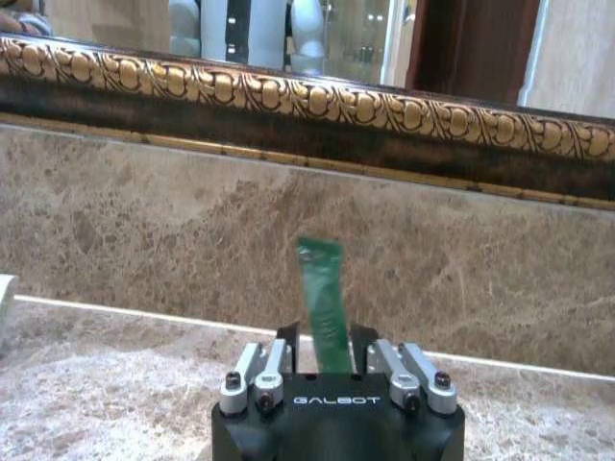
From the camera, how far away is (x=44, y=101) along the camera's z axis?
270 millimetres

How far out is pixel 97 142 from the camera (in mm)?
278

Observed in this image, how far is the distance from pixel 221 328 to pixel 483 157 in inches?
10.49

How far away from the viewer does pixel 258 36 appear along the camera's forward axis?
3.273 ft

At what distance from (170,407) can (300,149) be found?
183 mm

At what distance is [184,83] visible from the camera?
0.843 ft

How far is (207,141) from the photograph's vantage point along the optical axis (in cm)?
27.9

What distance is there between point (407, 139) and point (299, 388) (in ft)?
0.658

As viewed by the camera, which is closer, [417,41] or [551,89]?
[551,89]

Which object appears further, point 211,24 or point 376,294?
point 211,24

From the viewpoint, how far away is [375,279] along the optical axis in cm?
29.8

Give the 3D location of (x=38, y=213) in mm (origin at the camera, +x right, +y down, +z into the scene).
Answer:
(-252, -16, 289)

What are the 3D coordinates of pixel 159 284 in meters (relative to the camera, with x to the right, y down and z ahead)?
(-0.145, 0.035, 0.300)

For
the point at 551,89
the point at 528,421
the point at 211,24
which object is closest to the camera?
the point at 528,421

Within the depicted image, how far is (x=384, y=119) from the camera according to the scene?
0.261 m

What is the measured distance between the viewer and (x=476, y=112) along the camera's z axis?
0.848ft

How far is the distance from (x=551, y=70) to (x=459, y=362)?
54.0 cm
